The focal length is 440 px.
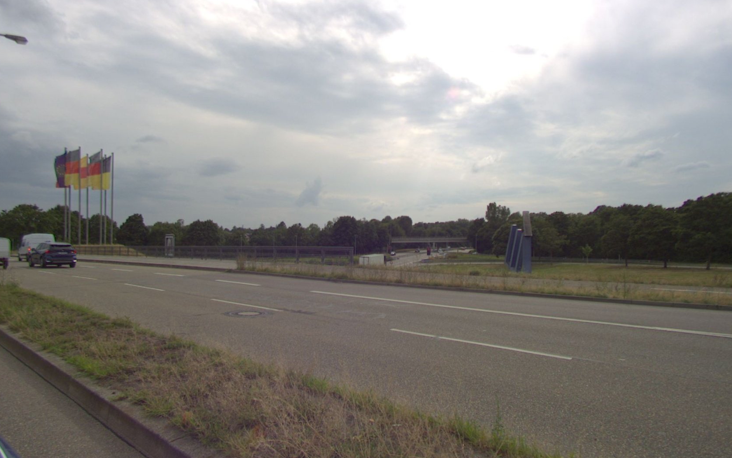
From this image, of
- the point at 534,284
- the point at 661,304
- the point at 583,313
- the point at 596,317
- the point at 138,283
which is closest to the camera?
the point at 596,317

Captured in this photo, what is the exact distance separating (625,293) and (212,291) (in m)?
13.4

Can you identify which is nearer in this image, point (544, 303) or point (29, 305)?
point (29, 305)

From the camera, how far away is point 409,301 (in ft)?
42.0

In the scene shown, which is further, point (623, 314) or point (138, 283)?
point (138, 283)

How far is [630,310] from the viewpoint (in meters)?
11.6

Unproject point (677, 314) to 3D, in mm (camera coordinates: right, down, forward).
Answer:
(7680, 2041, 11200)

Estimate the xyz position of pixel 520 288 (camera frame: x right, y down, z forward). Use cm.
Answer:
(522, 194, 1510)

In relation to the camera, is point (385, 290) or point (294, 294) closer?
point (294, 294)

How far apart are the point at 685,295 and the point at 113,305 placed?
1621 centimetres

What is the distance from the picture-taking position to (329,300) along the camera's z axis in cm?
1258

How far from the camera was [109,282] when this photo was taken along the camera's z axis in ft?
57.9

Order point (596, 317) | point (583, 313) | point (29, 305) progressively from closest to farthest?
point (29, 305) < point (596, 317) < point (583, 313)

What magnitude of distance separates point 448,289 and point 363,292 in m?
3.16

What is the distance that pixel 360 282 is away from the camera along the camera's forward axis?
18.2 m

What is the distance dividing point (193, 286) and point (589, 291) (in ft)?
46.5

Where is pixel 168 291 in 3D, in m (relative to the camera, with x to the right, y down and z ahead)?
(-6.51, 1.99, 14.03)

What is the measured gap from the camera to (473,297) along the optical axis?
14.2 metres

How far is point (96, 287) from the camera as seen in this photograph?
1486 centimetres

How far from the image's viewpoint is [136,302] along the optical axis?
11.1m

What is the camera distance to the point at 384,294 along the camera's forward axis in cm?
1469

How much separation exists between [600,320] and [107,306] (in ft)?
37.1

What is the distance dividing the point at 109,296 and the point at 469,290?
1151cm
